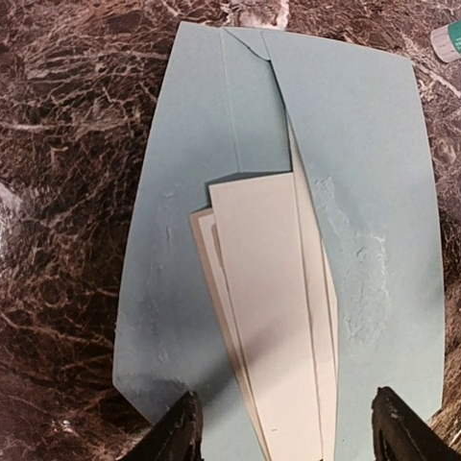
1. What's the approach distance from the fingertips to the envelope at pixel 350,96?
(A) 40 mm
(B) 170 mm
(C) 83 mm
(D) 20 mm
C
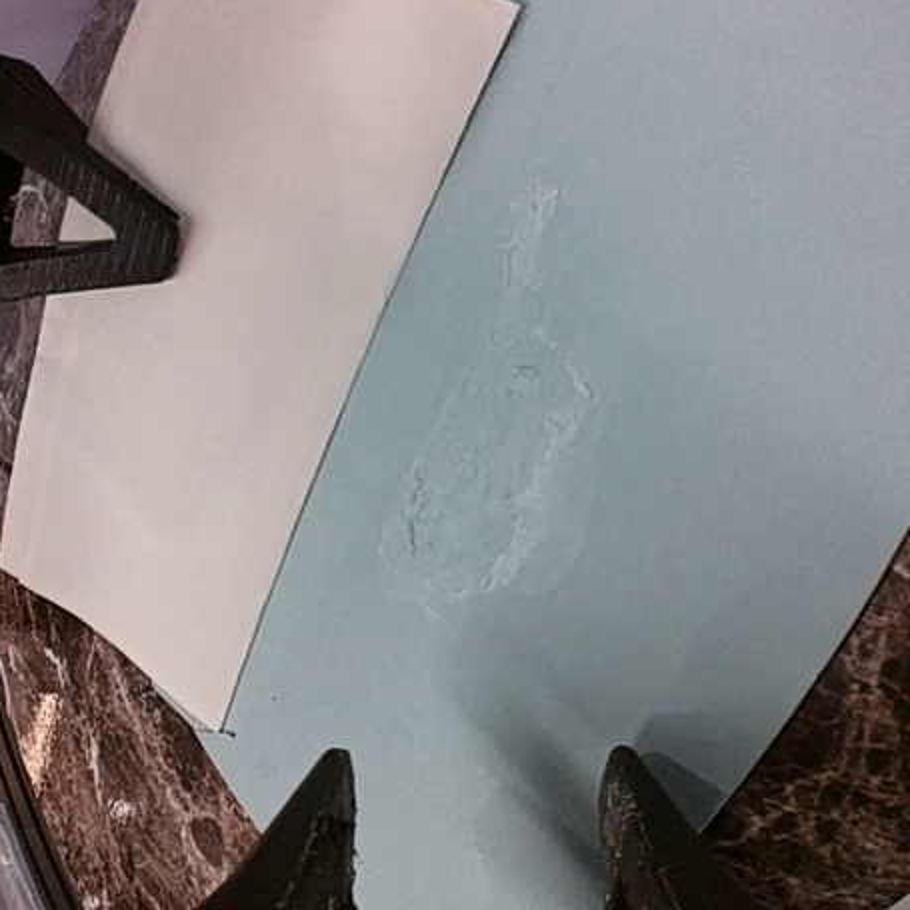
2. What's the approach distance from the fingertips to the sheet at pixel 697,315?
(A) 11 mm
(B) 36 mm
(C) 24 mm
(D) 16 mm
B
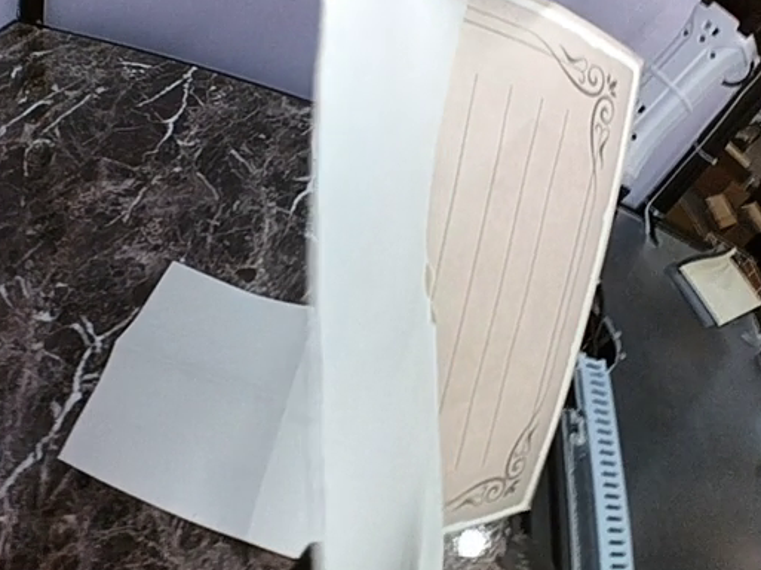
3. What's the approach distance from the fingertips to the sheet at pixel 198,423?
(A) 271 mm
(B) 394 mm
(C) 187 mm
C
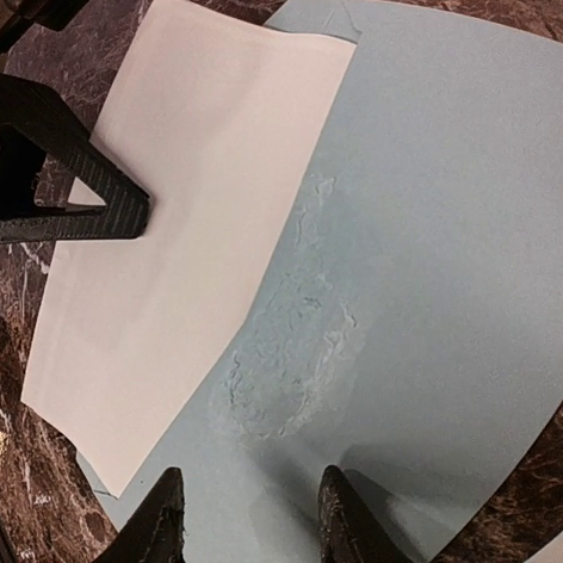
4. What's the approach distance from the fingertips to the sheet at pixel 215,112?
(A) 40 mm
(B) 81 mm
B
